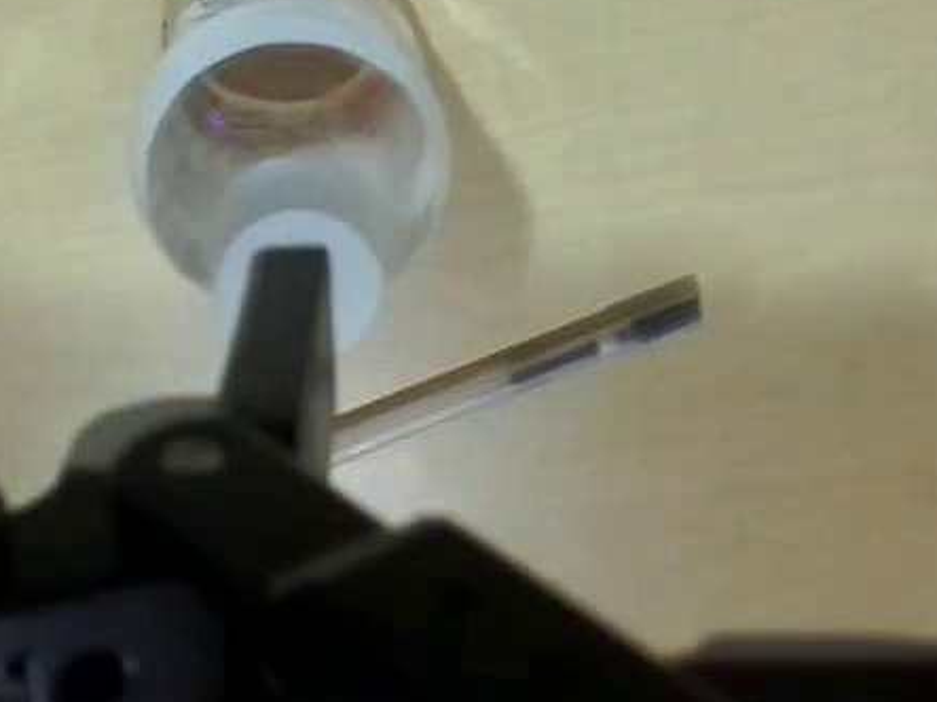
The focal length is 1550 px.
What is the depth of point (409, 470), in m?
0.523
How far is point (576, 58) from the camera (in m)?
0.485
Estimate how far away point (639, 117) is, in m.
0.494
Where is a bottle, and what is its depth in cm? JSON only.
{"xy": [286, 136], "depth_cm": 29.7}
